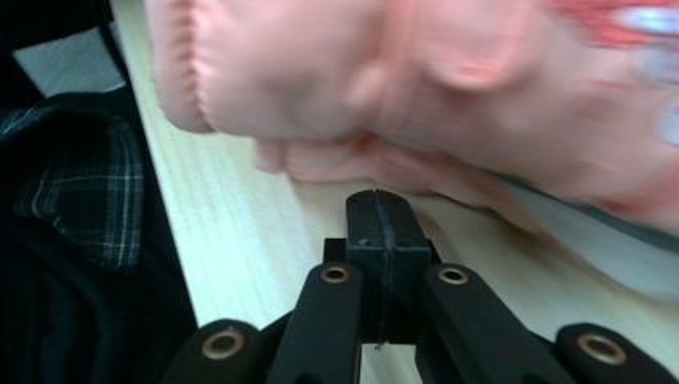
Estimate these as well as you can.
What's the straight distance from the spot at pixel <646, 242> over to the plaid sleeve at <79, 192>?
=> 319 millimetres.
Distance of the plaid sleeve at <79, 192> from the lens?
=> 250 millimetres.
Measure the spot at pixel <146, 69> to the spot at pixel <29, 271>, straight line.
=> 146 millimetres.
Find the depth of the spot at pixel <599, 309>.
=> 106 millimetres.
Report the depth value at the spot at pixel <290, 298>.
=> 123 millimetres.
